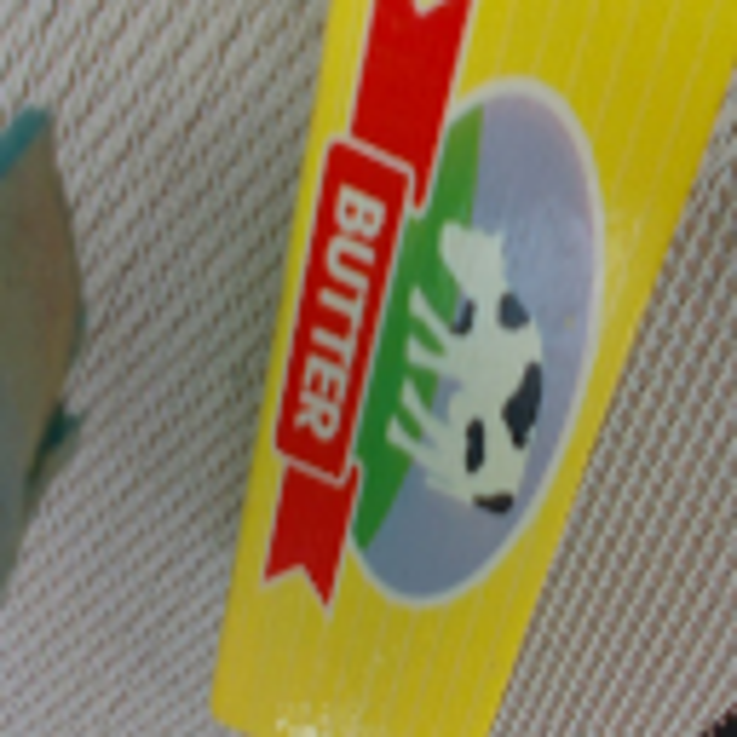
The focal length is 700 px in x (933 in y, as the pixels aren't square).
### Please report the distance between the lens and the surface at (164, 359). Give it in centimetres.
11.0 cm

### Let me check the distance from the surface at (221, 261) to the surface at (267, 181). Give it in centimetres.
1.2 cm

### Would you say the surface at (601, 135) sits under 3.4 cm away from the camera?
No

